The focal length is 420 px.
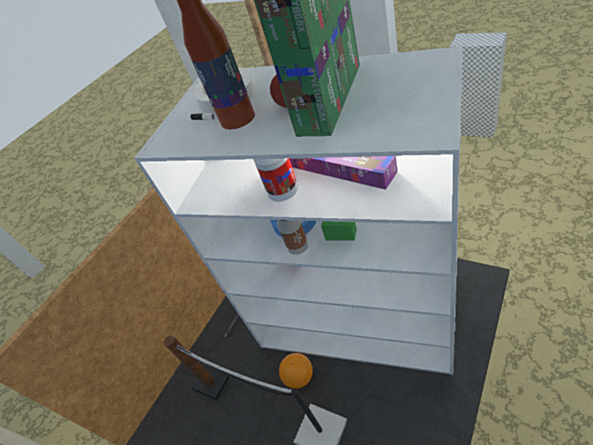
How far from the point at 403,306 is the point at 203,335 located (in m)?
0.653

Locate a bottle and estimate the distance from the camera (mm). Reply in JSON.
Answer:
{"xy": [277, 178], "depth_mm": 694}

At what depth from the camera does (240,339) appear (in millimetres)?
1190

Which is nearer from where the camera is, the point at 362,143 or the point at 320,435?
the point at 362,143

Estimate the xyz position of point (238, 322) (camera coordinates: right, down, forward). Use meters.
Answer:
(-0.168, 0.292, 1.230)

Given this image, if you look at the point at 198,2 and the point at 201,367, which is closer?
the point at 198,2

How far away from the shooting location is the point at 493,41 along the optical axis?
7.718ft

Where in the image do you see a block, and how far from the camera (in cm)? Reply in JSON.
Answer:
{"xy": [339, 230], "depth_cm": 78.7}

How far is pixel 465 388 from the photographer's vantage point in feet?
3.102

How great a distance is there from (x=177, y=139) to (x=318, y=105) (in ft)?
0.860

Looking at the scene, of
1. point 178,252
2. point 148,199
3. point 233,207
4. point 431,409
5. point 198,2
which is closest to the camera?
point 198,2

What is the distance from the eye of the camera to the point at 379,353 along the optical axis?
1.047m

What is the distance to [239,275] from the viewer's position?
992 mm

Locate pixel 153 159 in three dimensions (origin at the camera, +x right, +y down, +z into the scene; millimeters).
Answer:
(-228, -101, 682)

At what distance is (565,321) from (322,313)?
4.614 ft

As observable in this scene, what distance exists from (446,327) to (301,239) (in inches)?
15.50

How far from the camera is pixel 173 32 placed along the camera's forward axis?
86.66 inches

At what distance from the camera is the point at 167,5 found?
209.1 centimetres

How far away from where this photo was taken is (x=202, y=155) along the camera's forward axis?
0.648 meters
